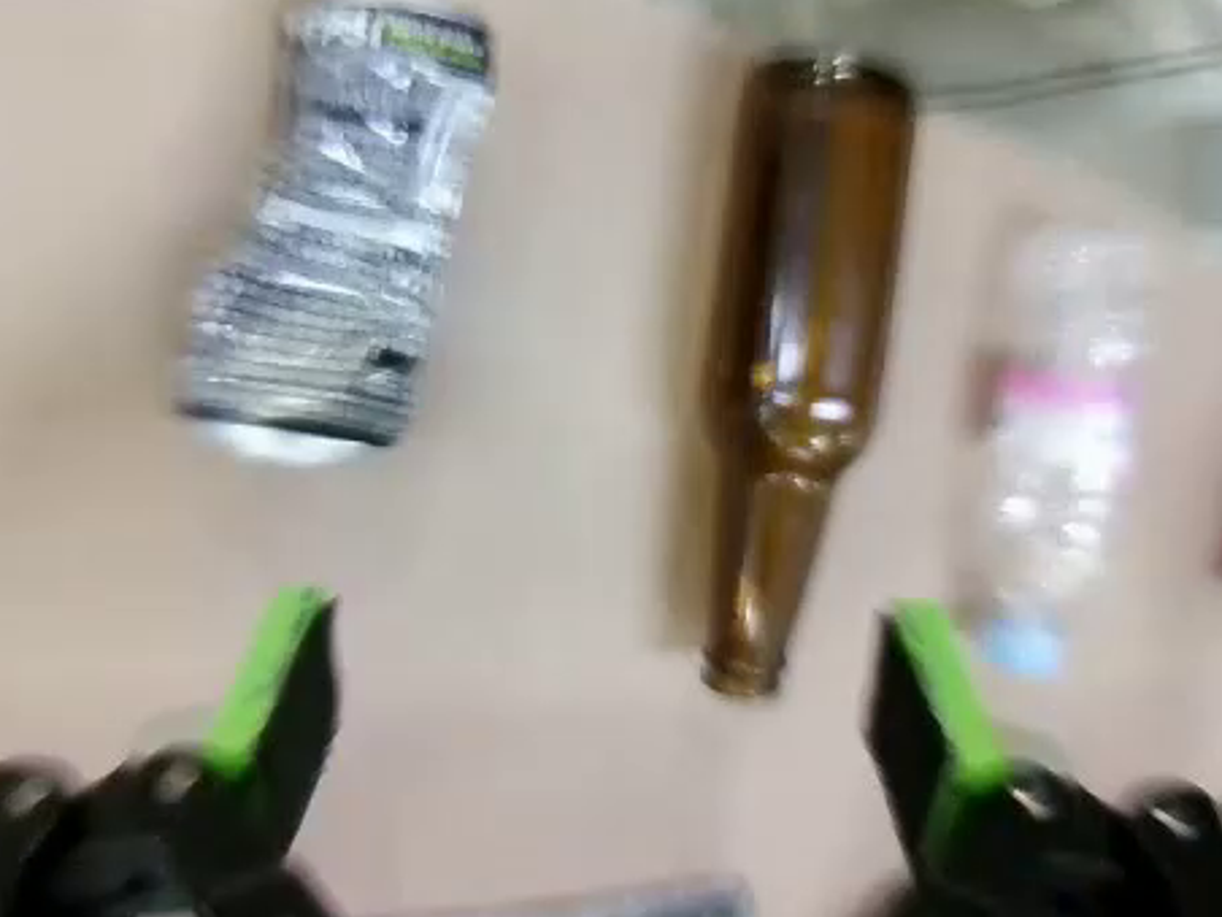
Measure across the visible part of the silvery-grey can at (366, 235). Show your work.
Actual size ≈ 4.6 cm
Endpoints: (256, 207), (447, 256)
Size in the image = √((447 - 256)² + (256 - 207)²) = 197 px
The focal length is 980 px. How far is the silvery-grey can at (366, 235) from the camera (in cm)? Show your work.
Depth = focal length × actual size / size in the image = 980 × 4.6 / 197 = 22.9 cm
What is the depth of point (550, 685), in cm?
29.7
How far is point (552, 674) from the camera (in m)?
0.297
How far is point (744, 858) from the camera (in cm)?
34.2
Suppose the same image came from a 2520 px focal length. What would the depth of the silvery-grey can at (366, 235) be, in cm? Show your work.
Depth = focal length × actual size / size in the image = 2520 × 4.6 / 197 = 58.8 cm
